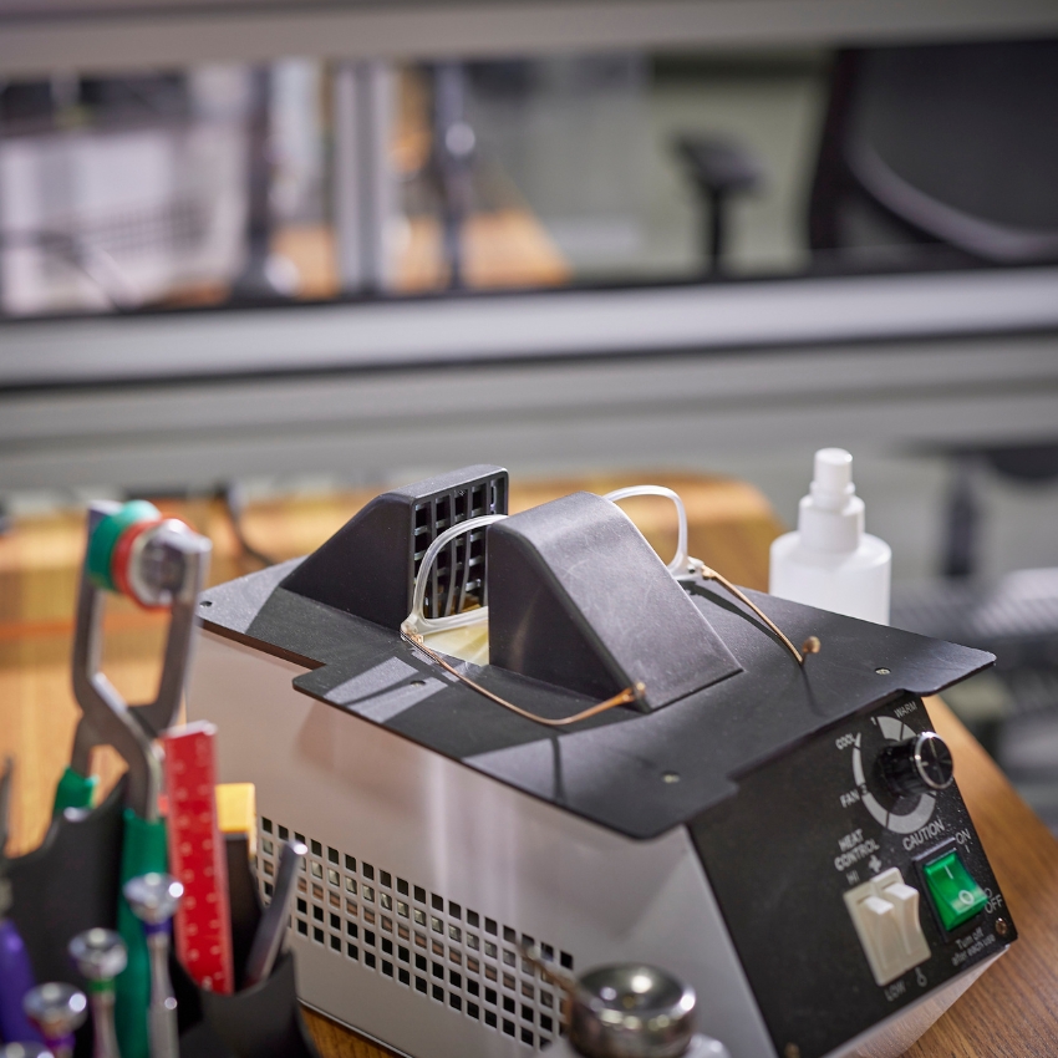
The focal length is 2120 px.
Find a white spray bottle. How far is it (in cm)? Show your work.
Location: (833, 548)
Endpoints: (820, 448), (842, 613)
Span in pixels = sqrt((842 - 820)^2 + (613 - 448)^2) = 166 px
Real span ≈ 8.6 cm
Depth = focal length * real span / span in pixels = 2120 * 8.6 / 166 = 109.8 cm
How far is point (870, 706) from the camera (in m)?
0.889
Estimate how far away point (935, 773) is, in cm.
89.2
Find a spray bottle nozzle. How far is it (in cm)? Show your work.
Location: (833, 478)
Endpoints: (832, 509), (834, 448)
Span in pixels = sqrt((834 - 832)^2 + (509 - 448)^2) = 61 px
Real span ≈ 3.1 cm
Depth = focal length * real span / span in pixels = 2120 * 3.1 / 61 = 107.7 cm
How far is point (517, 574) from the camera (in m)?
0.902
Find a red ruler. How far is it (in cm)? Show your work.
Location: (199, 856)
Endpoints: (187, 727), (214, 991)
Span in pixels = sqrt((214 - 187)^2 + (991 - 727)^2) = 265 px
Real span ≈ 10.1 cm
Depth = focal length * real span / span in pixels = 2120 * 10.1 / 265 = 80.8 cm
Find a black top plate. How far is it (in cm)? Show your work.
Location: (617, 739)
Endpoints: (207, 627), (985, 665)
Span in pixels = sqrt((985 - 207)^2 + (665 - 627)^2) = 779 px
Real span ≈ 32.5 cm
Depth = focal length * real span / span in pixels = 2120 * 32.5 / 779 = 88.4 cm
